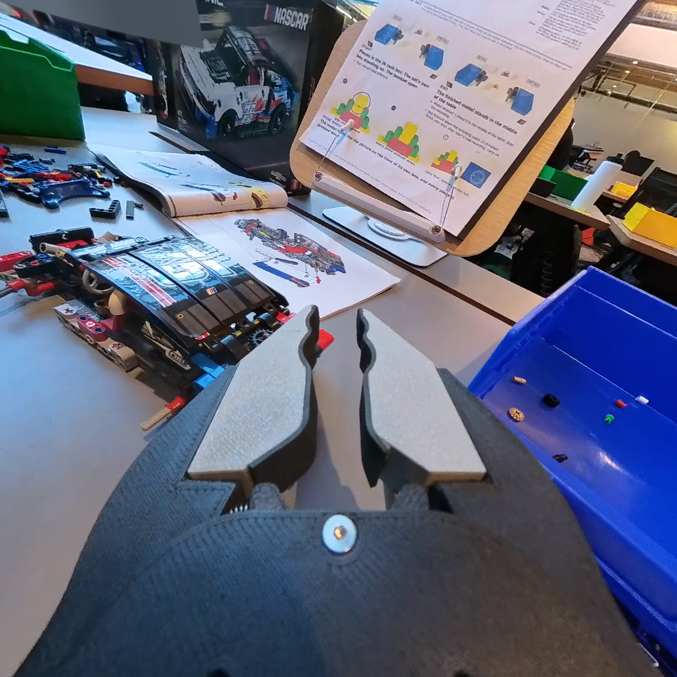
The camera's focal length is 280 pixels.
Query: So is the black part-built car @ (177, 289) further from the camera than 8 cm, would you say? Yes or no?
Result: Yes
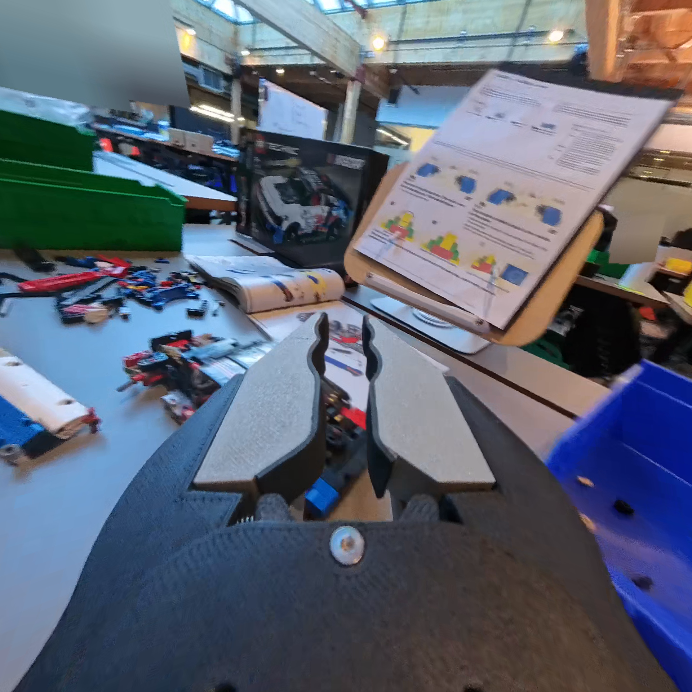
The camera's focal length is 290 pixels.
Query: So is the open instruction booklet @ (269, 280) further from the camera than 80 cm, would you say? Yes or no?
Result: No
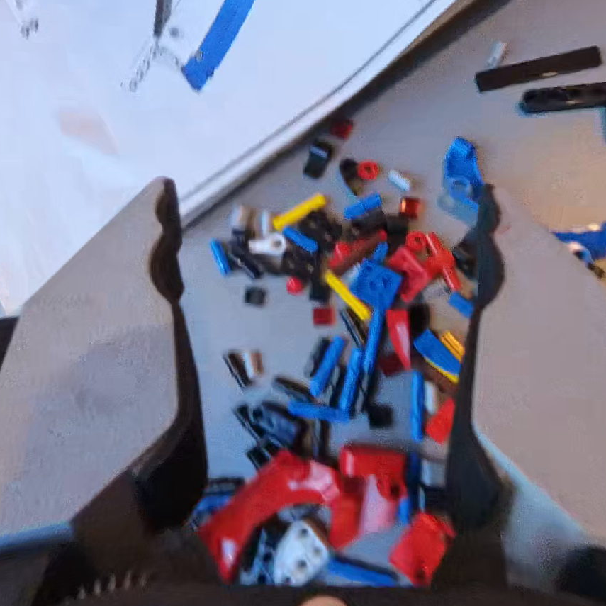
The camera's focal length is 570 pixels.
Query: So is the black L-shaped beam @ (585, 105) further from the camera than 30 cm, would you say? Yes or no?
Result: No
